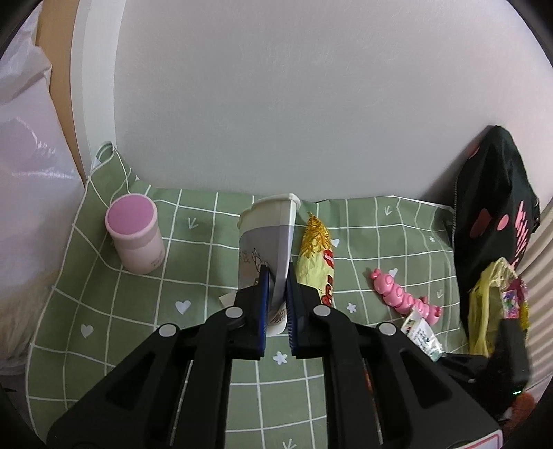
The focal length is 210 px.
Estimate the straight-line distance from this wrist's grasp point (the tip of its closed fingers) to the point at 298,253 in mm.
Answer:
129

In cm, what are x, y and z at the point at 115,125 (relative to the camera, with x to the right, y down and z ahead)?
(-18.3, -11.0, 17.3)

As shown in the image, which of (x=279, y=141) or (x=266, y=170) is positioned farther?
(x=266, y=170)

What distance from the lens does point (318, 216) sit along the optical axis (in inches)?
11.83

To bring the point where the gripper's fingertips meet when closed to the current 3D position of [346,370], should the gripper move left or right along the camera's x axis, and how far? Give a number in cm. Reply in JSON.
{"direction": "right", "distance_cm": 2.0}

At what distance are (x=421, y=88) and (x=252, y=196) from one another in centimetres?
26.6

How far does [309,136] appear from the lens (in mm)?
225

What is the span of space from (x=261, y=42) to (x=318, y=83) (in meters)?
0.070

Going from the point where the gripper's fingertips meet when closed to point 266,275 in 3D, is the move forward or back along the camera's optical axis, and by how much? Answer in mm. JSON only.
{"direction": "back", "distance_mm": 30}

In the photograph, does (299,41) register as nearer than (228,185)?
Yes

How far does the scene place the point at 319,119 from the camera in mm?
209

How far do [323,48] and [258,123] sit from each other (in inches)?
4.18

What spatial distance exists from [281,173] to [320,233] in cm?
9.0

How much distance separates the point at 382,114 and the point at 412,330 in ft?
0.874

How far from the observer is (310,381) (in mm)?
161

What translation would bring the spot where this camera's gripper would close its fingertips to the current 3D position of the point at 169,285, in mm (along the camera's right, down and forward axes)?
(-102, 28, 50)

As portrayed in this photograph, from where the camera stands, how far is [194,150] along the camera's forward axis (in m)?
0.221

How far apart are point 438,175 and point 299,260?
0.948ft

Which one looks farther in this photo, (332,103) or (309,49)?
(332,103)

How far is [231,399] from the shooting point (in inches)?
5.13

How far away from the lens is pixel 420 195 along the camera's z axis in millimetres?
315

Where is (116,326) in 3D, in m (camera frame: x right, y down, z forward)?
(-0.143, 0.095, 0.133)

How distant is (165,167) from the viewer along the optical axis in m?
0.230

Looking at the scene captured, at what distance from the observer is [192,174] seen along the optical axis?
0.246 meters

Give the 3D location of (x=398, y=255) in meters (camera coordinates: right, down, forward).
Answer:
(0.187, 0.053, 0.278)

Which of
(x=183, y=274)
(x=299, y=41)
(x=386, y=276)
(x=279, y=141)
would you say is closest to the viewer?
(x=299, y=41)

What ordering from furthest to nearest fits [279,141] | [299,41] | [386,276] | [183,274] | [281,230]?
[386,276] > [279,141] > [183,274] > [299,41] > [281,230]
